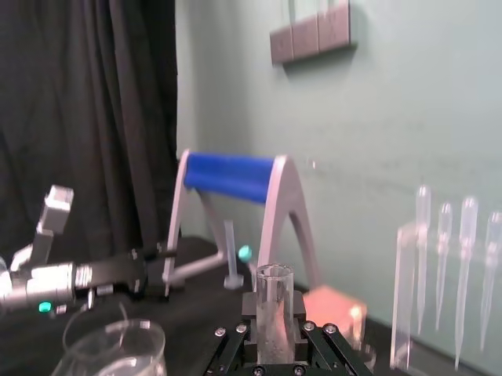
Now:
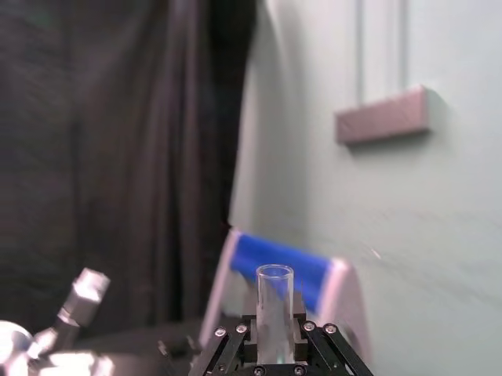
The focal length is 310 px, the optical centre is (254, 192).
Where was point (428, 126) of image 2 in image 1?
[353, 41]
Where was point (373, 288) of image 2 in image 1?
[313, 195]
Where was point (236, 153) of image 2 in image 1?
[173, 83]
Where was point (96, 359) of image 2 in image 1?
[74, 268]
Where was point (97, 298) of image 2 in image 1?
[68, 208]
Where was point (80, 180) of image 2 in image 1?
[2, 124]
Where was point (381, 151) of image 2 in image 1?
[313, 69]
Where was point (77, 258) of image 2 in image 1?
[16, 210]
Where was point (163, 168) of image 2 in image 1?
[98, 103]
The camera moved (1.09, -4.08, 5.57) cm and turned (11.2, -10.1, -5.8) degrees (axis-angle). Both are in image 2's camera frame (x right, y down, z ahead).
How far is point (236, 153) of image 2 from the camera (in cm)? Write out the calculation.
In image 1: (173, 83)
Lens distortion: small
With the camera's turn undone = (173, 83) rotated by (-11.2, 10.1, 5.8) degrees = (239, 145)
Shift in y = 145 - 153 = -8 px, too small to triangulate
Depth ≈ 125.3 cm
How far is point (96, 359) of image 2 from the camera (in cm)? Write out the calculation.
In image 1: (74, 268)
Lens distortion: small
With the camera's turn undone = (74, 268) rotated by (-11.2, 10.1, 5.8) degrees = (123, 311)
Shift in y = 311 - 359 = -48 px
Pixels from centre = 311 - 192 = 119 px
Depth = (focal length · move down - pixels from centre · move ahead) / shift = (310 · (-4.08) - 119 · 5.57) / (-48) = (-1264.8 - 662.83) / (-48) = -1927.63 / (-48) = 40.2 cm
